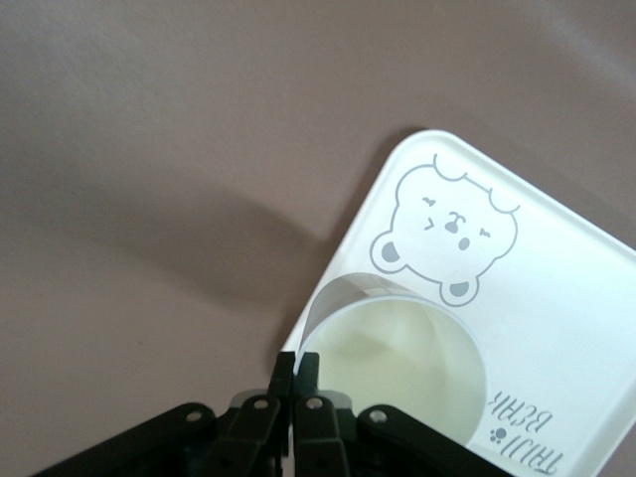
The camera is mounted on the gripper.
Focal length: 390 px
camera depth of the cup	0.213m.
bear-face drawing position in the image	column 446, row 233
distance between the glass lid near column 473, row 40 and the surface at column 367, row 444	Not in view.
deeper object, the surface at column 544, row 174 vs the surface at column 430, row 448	The surface at column 544, row 174.
